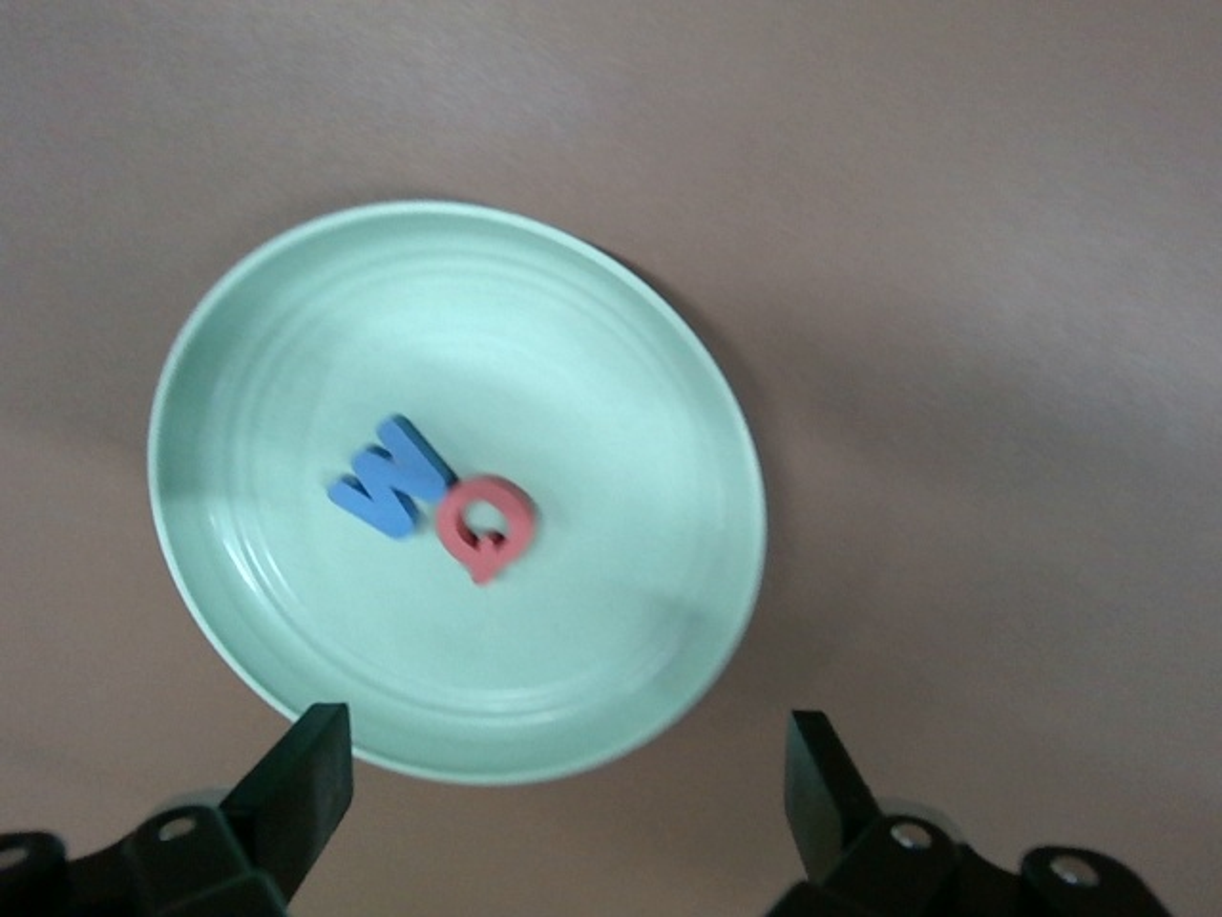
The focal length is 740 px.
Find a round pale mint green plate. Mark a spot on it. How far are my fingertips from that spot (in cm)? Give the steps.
Where the fingertips would meet: pixel (570, 746), depth ≈ 16.4 cm
Round pale mint green plate: pixel (289, 325), depth ≈ 23.8 cm
Forward = object depth - fingertip depth = 23.8 - 16.4 = 7.4 cm
Right of the fingertips ≈ -9.6 cm
Down from the fingertips ≈ -10.8 cm
Distance = √(forward² + right² + down²) = √(7.4² + (-9.6)² + (-10.8)²) = 16.2 cm
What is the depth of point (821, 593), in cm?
26.5
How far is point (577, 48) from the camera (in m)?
0.21
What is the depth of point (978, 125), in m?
0.21
